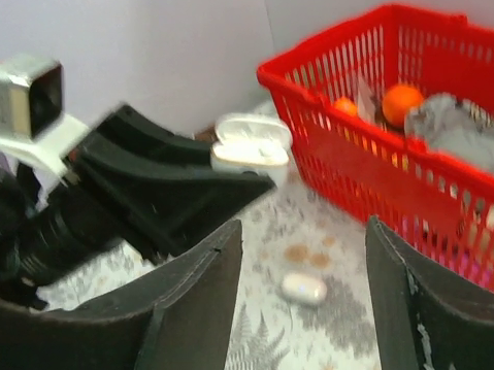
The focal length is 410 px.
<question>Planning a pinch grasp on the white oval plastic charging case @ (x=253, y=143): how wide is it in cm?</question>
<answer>5.1</answer>
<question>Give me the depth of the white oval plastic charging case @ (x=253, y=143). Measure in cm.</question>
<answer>28.5</answer>
